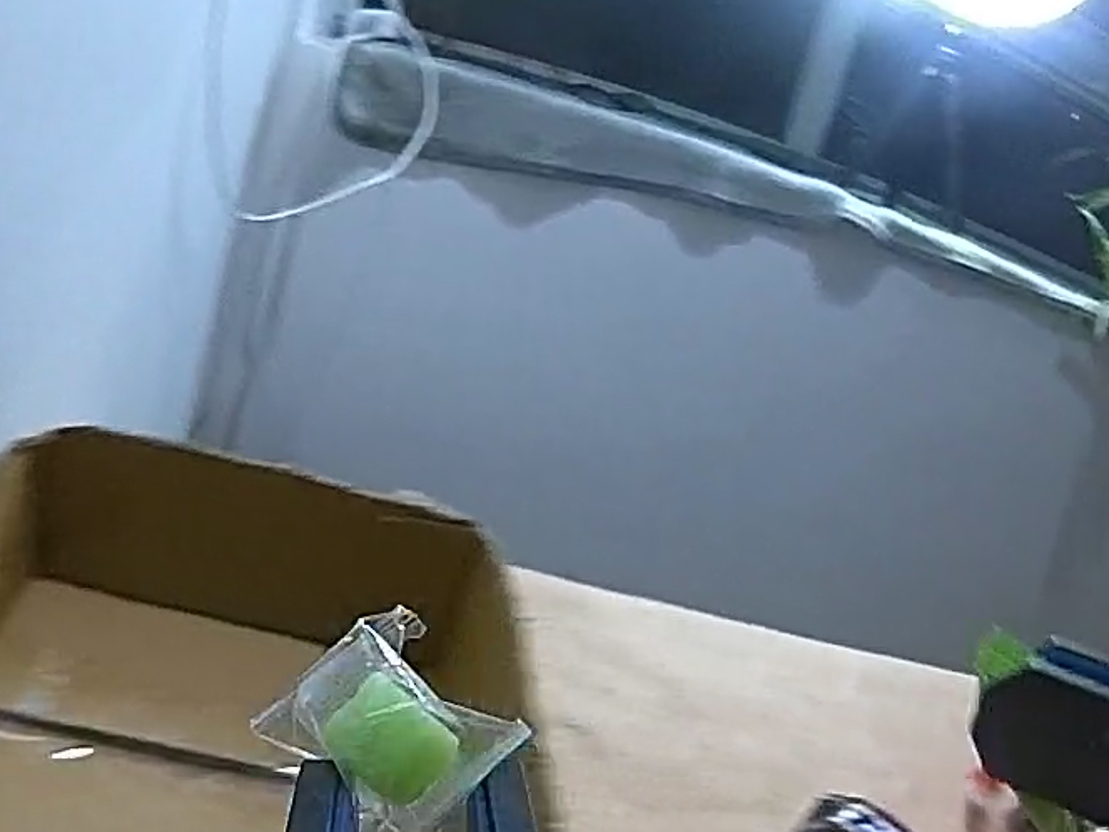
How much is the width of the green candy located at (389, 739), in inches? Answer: 0.6 in
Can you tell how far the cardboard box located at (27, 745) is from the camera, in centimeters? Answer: 27.9 cm
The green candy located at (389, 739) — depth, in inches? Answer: 4.7 in
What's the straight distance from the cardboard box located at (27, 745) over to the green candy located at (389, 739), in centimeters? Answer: 19.7 cm
